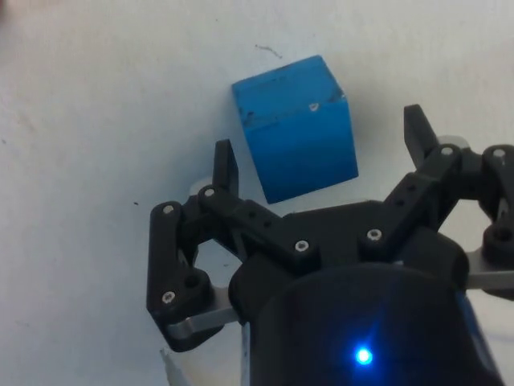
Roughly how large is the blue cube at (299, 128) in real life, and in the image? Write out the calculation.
Real size ≈ 6.6 cm
Edge pixels: (279, 68), (319, 188)
Size in pixels = sqrt((319 - 279)^2 + (188 - 68)^2) = 126 px
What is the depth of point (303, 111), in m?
0.22
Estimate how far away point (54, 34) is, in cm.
23.1
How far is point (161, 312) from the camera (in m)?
0.14
